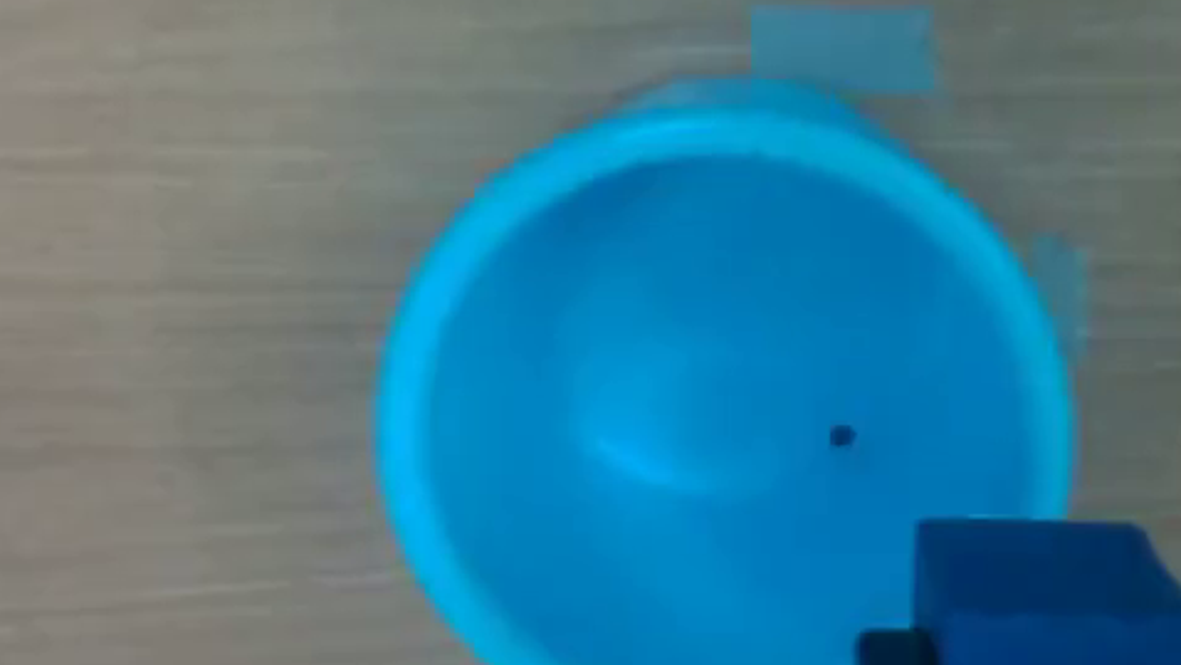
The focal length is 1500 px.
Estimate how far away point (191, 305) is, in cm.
29.0
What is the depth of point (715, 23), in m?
0.273
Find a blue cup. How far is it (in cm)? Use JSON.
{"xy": [715, 344], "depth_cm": 28.5}
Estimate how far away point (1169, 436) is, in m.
0.293
